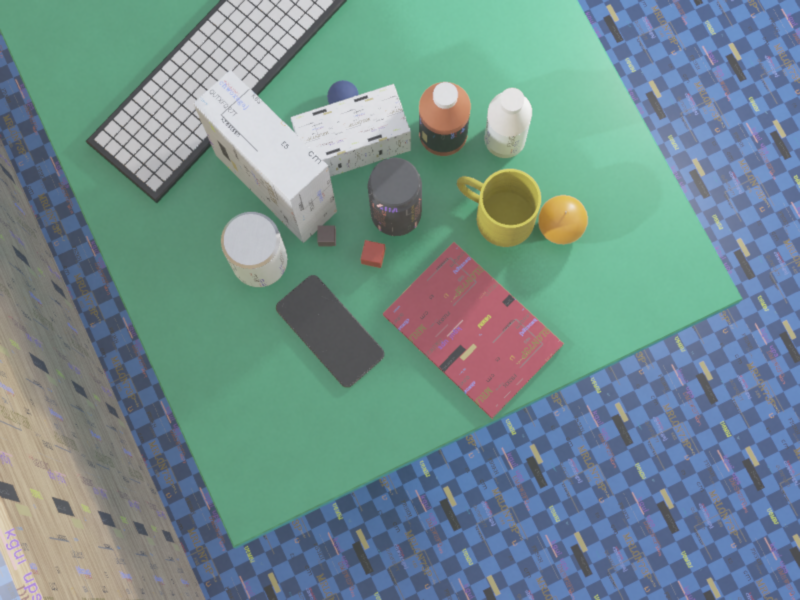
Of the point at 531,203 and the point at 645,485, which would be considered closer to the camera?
the point at 531,203

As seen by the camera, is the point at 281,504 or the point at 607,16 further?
the point at 607,16

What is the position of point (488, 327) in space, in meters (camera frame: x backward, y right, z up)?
(-1.816, 0.115, -0.036)

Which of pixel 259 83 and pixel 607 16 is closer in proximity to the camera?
pixel 259 83

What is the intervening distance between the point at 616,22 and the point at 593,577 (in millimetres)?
1023

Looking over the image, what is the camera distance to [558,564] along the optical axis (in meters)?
2.395

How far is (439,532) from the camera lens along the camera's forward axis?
7.905 ft

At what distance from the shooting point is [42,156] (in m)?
2.565

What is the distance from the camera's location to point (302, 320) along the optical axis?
182.3 centimetres

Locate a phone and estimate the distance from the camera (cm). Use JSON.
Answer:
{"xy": [330, 331], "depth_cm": 182.0}

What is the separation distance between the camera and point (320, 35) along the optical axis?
191.8 centimetres

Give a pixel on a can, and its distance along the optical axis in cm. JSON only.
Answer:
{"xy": [254, 249], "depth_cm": 174.0}

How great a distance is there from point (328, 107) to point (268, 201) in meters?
0.145

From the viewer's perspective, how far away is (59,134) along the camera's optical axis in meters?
1.891

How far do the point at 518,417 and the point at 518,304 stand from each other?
2.172 ft

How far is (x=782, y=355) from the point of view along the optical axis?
2469 mm

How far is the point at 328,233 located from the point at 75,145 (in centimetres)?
37.1

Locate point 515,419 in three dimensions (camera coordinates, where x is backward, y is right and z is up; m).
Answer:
(-2.450, 0.203, -0.210)

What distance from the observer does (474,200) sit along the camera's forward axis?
1.839 metres
